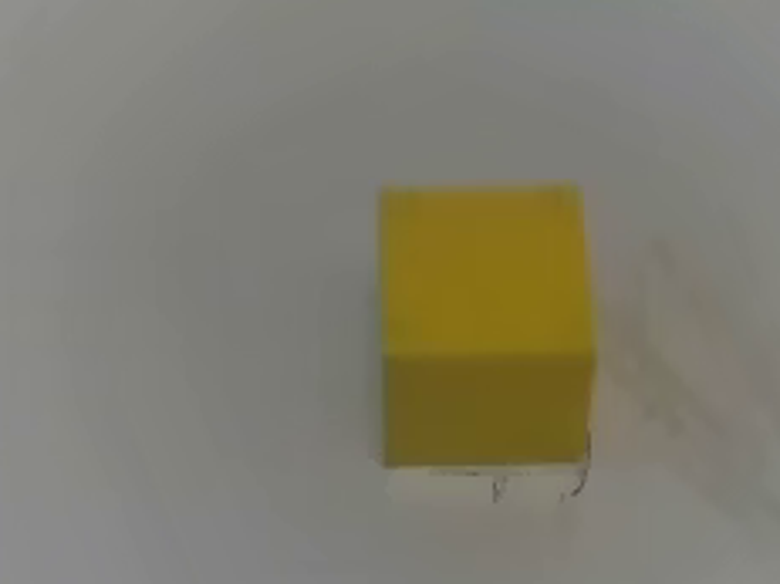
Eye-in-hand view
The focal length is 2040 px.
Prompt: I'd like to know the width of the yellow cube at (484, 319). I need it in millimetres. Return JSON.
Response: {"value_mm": 38}

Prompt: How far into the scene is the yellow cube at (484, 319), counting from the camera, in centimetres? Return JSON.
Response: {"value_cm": 36.6}

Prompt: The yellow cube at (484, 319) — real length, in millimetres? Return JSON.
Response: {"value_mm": 56}

